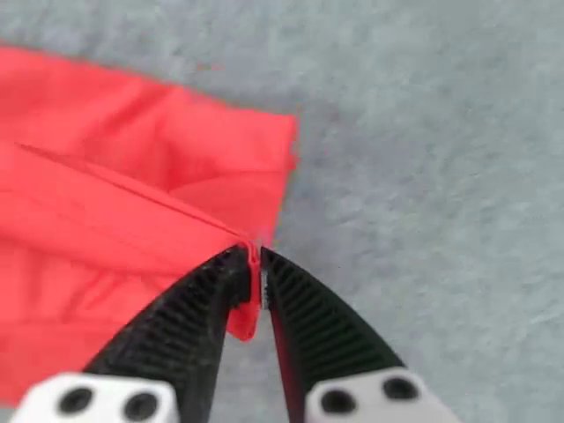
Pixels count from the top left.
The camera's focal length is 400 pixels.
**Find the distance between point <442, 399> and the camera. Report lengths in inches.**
12.8 inches

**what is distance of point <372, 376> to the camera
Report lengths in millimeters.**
79 millimeters

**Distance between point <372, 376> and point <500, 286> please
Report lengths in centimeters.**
29.1 centimeters

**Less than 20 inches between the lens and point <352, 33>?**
yes

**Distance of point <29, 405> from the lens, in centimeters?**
7.0 centimeters

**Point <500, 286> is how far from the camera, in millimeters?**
320 millimeters

